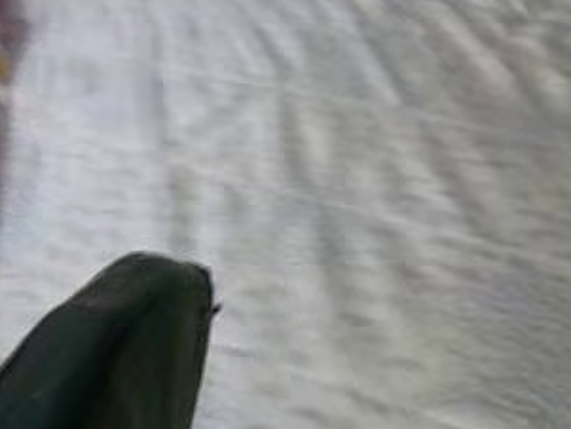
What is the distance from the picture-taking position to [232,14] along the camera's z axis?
1.962ft

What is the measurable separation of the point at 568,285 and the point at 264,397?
130mm

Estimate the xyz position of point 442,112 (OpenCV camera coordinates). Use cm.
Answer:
(9.1, -5.8, 43.7)

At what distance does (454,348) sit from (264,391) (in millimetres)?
70

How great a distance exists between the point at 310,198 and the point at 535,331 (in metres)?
0.135

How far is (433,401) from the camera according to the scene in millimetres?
260

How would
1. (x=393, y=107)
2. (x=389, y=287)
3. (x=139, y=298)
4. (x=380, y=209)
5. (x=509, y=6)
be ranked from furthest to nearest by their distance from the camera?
1. (x=509, y=6)
2. (x=393, y=107)
3. (x=380, y=209)
4. (x=389, y=287)
5. (x=139, y=298)

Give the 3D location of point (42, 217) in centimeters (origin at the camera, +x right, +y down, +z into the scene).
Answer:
(-11.1, 0.2, 38.2)

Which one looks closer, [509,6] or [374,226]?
[374,226]

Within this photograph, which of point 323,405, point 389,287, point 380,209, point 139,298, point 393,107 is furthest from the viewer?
point 393,107

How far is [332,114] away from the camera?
44.8cm

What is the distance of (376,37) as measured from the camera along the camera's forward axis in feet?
1.771

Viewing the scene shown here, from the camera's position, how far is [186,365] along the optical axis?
97 mm

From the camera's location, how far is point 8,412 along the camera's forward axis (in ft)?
0.214

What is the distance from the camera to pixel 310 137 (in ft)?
1.399

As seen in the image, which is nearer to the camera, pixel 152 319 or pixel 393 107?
pixel 152 319

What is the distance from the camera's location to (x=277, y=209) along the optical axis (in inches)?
14.56

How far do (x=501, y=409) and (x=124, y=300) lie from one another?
0.201m

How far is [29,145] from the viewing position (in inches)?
17.50

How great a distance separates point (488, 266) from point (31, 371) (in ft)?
0.882

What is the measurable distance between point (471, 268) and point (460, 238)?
0.074 ft

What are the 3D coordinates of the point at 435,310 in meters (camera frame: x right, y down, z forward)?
(0.059, 0.038, 0.298)

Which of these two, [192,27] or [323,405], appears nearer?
[323,405]
